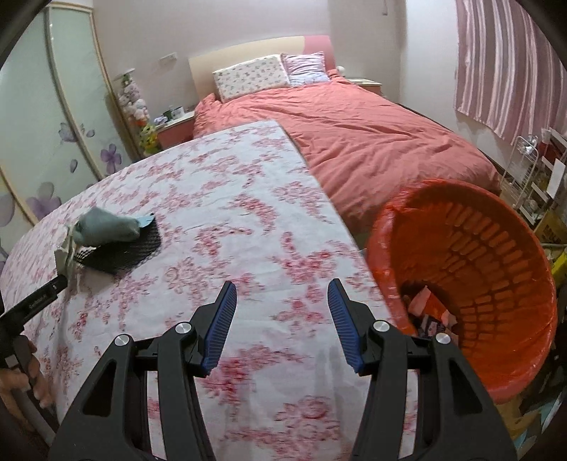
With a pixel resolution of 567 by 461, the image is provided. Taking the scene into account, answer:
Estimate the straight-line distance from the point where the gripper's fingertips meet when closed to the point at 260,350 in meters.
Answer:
0.05

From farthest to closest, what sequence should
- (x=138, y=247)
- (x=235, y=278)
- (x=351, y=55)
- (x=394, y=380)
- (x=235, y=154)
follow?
(x=351, y=55)
(x=235, y=154)
(x=138, y=247)
(x=235, y=278)
(x=394, y=380)

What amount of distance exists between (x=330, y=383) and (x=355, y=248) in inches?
4.36

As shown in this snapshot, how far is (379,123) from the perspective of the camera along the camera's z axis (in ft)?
3.18

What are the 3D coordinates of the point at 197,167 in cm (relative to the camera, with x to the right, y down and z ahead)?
(-13.5, -10.0, 31.7)

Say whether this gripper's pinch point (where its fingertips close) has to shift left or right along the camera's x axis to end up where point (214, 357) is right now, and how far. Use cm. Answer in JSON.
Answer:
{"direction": "left", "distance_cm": 2.8}

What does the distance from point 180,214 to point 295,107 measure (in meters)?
1.34

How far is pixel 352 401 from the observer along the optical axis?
0.328 ft

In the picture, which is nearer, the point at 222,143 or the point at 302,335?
the point at 302,335

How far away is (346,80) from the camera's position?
1694mm

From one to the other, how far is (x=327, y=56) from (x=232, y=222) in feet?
7.98

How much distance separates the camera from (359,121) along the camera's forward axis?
100.3cm

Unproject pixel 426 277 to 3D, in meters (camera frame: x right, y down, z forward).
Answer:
(0.273, 0.088, 0.347)

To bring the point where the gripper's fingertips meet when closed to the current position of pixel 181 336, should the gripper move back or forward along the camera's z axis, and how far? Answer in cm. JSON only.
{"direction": "back", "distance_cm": 6.1}

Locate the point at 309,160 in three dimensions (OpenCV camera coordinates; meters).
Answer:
(0.091, -0.252, 0.750)

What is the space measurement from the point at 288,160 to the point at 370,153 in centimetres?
59.1

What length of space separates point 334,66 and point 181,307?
254.8cm

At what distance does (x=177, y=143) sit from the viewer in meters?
1.78

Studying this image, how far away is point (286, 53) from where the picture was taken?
164.7cm

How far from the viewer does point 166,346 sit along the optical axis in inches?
2.43

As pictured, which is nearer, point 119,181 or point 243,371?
point 243,371

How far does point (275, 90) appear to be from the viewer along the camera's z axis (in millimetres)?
1644

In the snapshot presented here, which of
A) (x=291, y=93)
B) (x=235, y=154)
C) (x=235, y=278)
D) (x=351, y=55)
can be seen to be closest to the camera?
(x=235, y=278)

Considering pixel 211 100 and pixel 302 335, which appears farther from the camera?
pixel 211 100

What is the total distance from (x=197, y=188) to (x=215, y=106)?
5.344 feet

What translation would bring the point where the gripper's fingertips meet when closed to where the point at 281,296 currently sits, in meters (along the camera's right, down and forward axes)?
(-0.003, 0.012, 0.030)

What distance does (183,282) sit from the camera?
0.583ft
